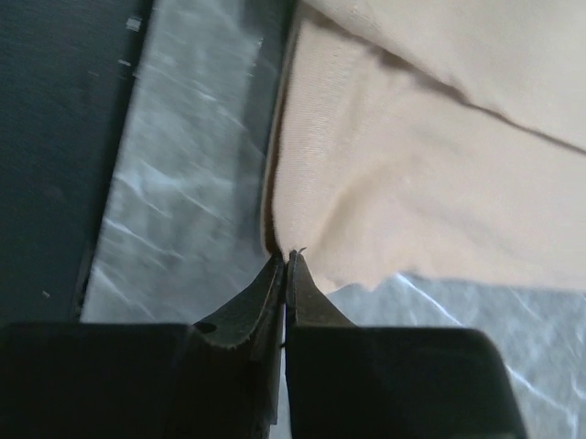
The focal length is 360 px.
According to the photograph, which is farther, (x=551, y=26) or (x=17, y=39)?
(x=551, y=26)

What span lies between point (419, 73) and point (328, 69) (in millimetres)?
46

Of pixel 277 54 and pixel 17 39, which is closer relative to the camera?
pixel 17 39

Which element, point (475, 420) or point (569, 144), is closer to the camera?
point (475, 420)

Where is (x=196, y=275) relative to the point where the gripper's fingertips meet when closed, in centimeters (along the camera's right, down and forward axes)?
(-4.0, 0.7, 0.8)

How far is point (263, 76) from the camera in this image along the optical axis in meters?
0.139

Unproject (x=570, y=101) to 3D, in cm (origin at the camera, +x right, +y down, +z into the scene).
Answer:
(14.6, -6.3, 19.3)

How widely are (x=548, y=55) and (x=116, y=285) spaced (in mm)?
231

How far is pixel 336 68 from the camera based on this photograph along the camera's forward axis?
0.143 meters

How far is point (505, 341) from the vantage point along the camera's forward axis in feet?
0.850

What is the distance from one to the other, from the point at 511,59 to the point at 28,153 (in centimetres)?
20.7

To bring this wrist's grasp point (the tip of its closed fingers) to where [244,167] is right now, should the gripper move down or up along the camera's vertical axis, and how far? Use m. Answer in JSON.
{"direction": "up", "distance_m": 0.039}

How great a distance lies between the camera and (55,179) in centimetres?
12.5

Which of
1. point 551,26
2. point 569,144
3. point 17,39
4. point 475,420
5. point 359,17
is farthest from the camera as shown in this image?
point 569,144

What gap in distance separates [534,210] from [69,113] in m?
0.237

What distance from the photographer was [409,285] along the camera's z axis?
0.205 m

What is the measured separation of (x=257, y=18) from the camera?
0.432 feet

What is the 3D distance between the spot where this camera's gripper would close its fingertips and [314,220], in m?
0.023

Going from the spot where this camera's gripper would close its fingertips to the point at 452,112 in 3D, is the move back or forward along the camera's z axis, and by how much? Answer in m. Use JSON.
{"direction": "forward", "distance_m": 0.022}

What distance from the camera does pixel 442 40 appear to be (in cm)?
15.4

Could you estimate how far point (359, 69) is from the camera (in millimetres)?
147

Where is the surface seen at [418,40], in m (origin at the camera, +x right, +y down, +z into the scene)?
(0.049, -0.073, 0.148)

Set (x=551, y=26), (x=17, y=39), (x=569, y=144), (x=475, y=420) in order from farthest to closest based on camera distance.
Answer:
(x=569, y=144) > (x=551, y=26) > (x=17, y=39) > (x=475, y=420)

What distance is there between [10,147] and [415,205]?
0.543 feet

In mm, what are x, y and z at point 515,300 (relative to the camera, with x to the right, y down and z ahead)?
(149, 57, 246)

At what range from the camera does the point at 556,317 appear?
272 millimetres

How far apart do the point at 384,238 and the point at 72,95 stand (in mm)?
141
